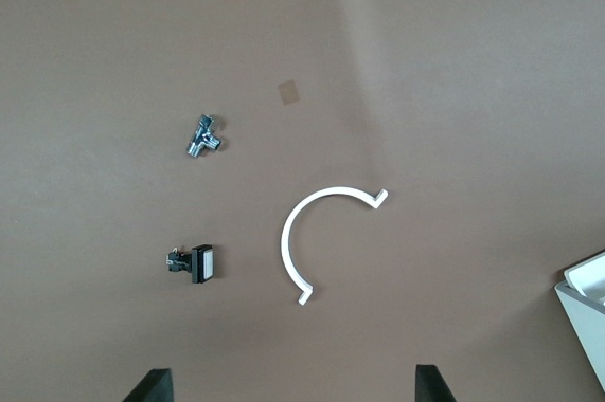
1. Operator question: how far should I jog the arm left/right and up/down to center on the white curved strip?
Right: 0.082 metres and up: 0.054 metres
